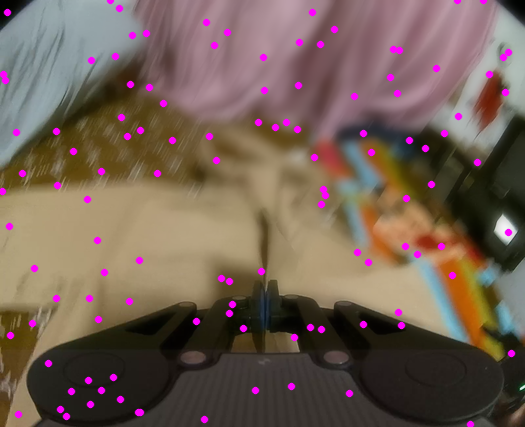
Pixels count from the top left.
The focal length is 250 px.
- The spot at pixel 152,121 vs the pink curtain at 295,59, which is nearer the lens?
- the spot at pixel 152,121
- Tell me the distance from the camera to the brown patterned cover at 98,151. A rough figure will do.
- roughly 15 inches
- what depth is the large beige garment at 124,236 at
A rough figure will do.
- roughly 11 inches
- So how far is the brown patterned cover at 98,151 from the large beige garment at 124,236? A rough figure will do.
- roughly 10 inches
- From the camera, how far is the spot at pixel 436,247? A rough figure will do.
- roughly 21 inches
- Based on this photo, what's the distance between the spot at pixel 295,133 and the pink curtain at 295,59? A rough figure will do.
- roughly 14 inches
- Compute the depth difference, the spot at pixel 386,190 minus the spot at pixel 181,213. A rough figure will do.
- roughly 14 inches
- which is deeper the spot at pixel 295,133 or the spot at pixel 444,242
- the spot at pixel 295,133
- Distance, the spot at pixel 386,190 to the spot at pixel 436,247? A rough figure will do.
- roughly 10 inches
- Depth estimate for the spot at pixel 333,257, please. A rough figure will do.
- roughly 15 inches
